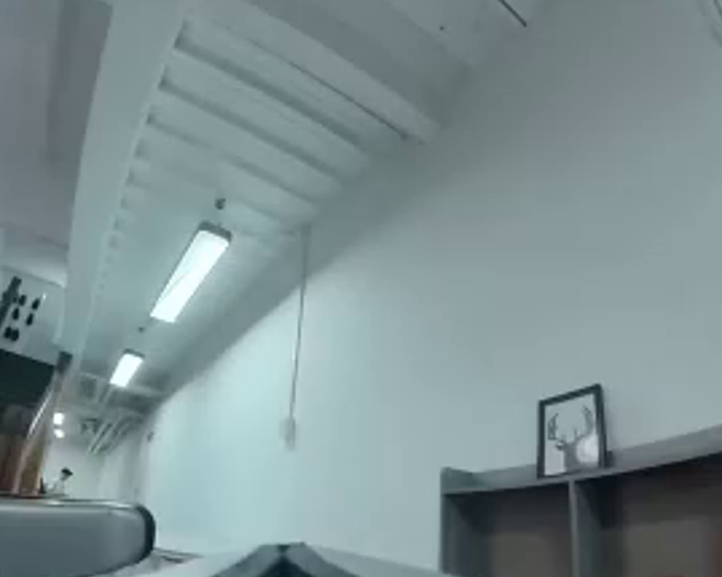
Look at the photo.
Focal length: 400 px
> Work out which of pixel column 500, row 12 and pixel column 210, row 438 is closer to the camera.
Pixel column 500, row 12.
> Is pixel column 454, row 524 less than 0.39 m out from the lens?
No.
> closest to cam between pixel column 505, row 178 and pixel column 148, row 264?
Pixel column 505, row 178.
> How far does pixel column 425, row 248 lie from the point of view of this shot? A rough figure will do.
1.5 m.
